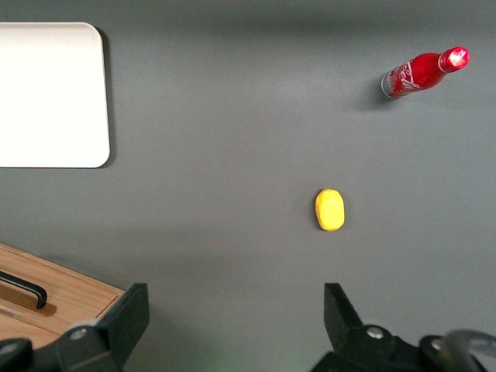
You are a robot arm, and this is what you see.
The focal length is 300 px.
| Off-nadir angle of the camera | 9° |
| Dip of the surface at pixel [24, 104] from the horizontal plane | 1° |
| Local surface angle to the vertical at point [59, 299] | 5° |
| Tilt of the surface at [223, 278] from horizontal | 0° |
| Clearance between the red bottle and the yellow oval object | 190 millimeters |
